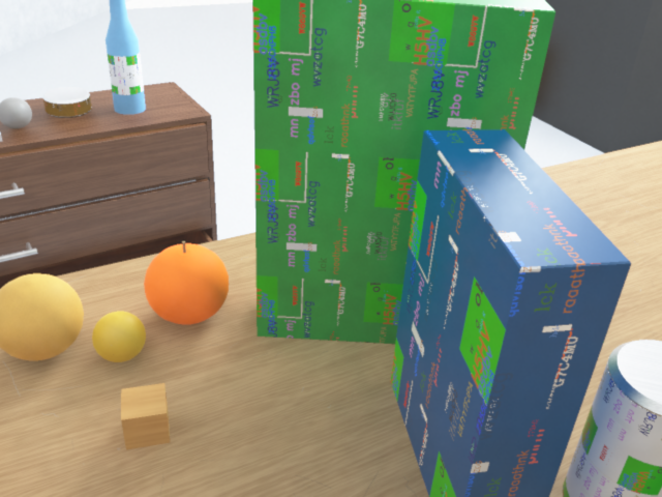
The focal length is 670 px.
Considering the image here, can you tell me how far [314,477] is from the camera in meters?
0.452

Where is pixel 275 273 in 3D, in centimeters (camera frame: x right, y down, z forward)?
(-4.4, 2.0, 53.4)

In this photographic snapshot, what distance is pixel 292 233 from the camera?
513 mm

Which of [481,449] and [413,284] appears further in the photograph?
[413,284]

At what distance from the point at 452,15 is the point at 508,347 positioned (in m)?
0.222

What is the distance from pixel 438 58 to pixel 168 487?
33.2 centimetres

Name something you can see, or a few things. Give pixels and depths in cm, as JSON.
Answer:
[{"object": "ball", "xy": [35, 317], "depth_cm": 49.7}, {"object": "block", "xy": [145, 416], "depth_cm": 45.3}, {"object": "box", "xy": [498, 317], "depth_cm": 31.6}, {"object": "can", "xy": [647, 424], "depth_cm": 35.9}]

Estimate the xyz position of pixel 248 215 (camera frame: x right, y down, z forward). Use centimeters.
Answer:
(-28.0, -11.1, 229.2)

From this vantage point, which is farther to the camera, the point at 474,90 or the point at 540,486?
the point at 474,90

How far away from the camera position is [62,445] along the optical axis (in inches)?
18.35

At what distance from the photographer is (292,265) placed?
529 millimetres

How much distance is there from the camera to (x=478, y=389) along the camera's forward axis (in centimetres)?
34.5

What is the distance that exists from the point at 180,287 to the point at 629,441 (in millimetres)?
344

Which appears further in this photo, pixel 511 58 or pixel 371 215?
pixel 371 215

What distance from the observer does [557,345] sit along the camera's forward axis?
319mm

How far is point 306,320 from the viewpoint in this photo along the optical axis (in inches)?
22.00

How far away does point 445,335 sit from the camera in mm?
393

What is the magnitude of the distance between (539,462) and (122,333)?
31.6 centimetres
